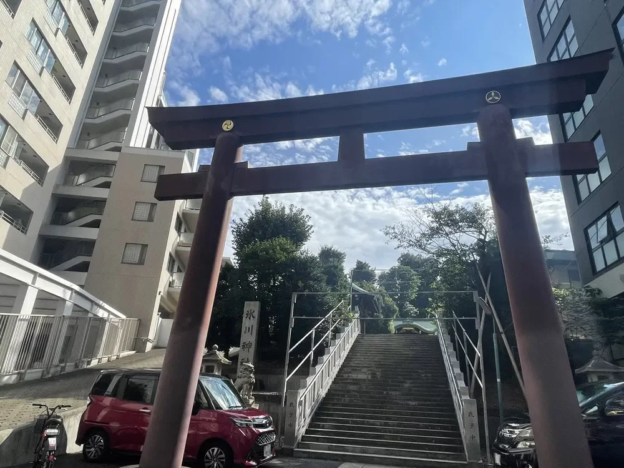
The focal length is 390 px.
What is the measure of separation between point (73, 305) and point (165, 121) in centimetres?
1207

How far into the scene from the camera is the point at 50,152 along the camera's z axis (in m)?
21.5

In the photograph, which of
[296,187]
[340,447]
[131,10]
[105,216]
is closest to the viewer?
[296,187]

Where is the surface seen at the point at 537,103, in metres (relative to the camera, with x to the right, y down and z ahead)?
(2.88, -1.66, 4.94)

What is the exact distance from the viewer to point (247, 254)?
19.4 metres

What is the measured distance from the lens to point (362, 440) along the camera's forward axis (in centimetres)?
965

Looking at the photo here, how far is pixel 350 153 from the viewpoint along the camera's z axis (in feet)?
17.5

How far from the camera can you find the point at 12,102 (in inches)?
699

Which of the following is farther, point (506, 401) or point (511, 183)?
point (506, 401)

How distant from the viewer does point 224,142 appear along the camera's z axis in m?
5.71

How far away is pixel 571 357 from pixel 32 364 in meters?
18.1

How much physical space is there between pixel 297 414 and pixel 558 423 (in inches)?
277

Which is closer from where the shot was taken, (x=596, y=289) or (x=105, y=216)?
(x=596, y=289)

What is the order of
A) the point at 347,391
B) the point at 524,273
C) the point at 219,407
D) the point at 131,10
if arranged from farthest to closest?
the point at 131,10
the point at 347,391
the point at 219,407
the point at 524,273

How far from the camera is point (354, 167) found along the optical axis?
5.17 meters

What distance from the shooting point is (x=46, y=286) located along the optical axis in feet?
43.3

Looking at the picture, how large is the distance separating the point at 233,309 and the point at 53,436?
12.9m

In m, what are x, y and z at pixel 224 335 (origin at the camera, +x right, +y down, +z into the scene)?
(-4.35, 5.07, 19.33)

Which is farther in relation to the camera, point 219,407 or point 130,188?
point 130,188

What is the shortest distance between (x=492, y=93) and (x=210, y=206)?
4.04m

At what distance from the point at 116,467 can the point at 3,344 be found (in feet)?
21.7

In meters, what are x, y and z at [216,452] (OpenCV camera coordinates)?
(-1.65, 3.76, 6.66)

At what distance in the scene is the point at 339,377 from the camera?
13680 mm
